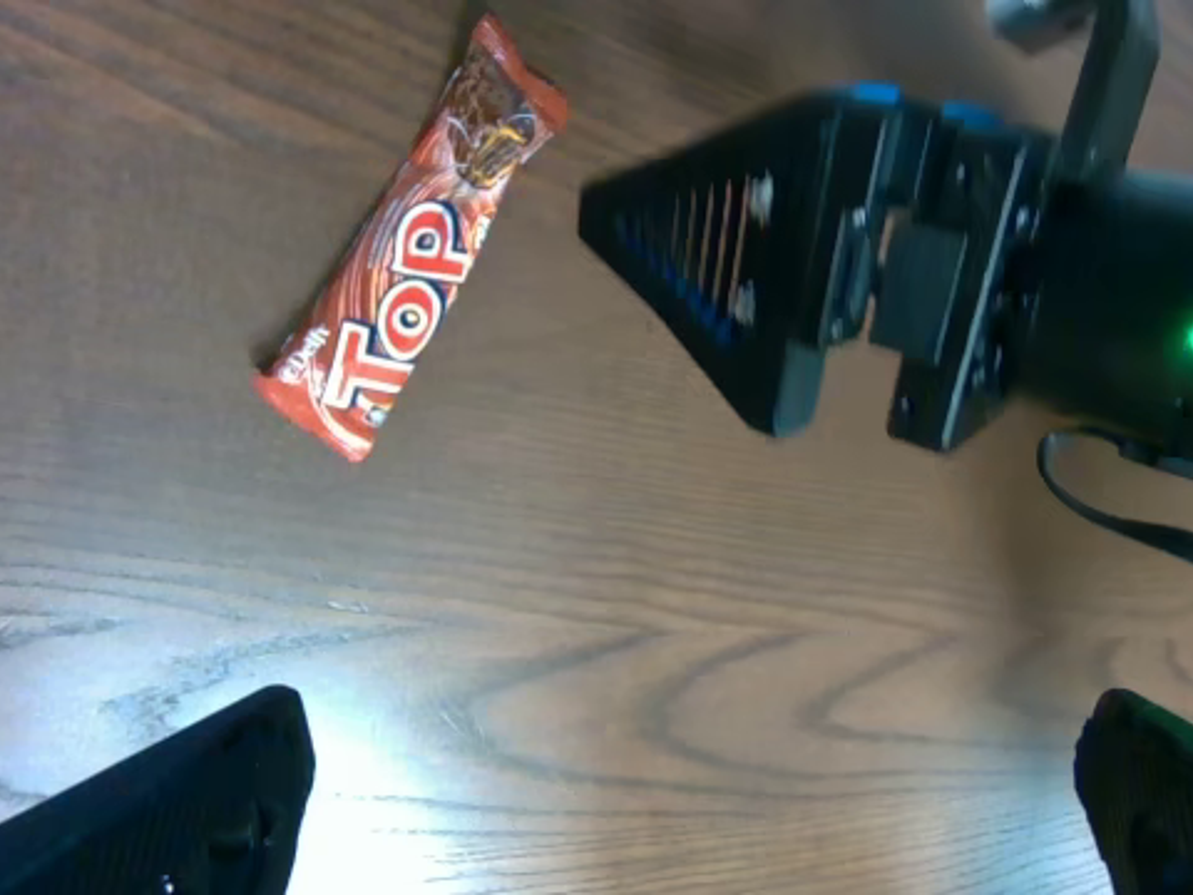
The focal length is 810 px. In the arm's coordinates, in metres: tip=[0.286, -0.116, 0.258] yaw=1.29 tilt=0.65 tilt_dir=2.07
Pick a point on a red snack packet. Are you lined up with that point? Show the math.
Red snack packet: at (334, 381)
Going straight down, the gripper lands at: (377, 519)
Gap right in the picture ≈ -0.019 m
Gap up in the picture ≈ 0.054 m
Picture right, in the arm's axes = (cos(yaw), sin(yaw)) = (cos(1.29), sin(1.29)) = (0.277, 0.961)
Picture up, in the arm's axes = (-sin(yaw), cos(yaw)) = (-0.961, 0.277)
Move = gap right × picture right + gap up × picture up = -0.019 × (0.277, 0.961) + 0.054 × (-0.961, 0.277) = (-0.057, -0.003) m
Goal = tip + move = (0.286, -0.116) + (-0.057, -0.003) = (0.229, -0.119) m
Distance to move = √((-0.057)² + (-0.003)²) = 0.057 m
Lined up (within 0.02 m)? 0.057 ≥ 0.02, so no
